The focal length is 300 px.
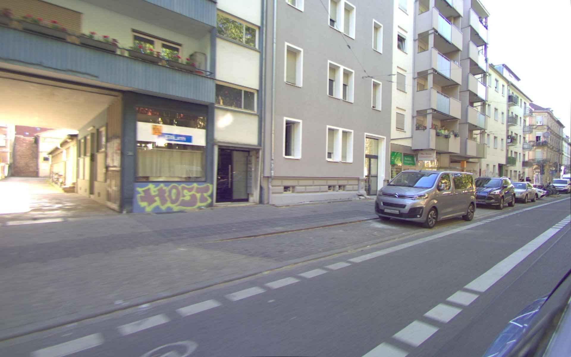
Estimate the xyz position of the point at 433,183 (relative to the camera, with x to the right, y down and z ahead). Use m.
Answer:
(5.07, 0.25, 9.84)

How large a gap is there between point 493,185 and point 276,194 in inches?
466

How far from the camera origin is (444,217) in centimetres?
989

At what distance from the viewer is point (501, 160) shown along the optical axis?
37301 millimetres

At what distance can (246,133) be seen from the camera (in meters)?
12.5

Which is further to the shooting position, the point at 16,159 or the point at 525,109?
the point at 16,159

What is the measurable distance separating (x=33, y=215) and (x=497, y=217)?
52.8 ft

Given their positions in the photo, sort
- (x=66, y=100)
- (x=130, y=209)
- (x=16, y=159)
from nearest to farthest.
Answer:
(x=130, y=209) → (x=66, y=100) → (x=16, y=159)

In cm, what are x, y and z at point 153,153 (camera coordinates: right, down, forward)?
(-451, -71, 1039)

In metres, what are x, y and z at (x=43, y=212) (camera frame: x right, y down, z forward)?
(-7.45, 1.14, 9.24)

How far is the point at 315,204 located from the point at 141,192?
7.23 metres

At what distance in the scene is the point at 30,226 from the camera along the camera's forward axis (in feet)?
23.2

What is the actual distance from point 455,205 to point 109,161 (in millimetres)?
12453

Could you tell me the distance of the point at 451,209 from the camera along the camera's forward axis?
10.3 m

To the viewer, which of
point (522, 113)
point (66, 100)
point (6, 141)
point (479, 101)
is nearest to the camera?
point (66, 100)

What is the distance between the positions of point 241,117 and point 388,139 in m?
11.3

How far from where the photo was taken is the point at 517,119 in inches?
1578

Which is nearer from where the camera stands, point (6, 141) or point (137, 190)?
point (137, 190)

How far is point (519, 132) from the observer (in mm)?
44713

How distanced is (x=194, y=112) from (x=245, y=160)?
3.16 meters

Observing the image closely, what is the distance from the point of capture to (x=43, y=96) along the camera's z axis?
33.6 ft

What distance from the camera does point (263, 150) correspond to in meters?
12.8

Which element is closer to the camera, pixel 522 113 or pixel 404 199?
pixel 404 199
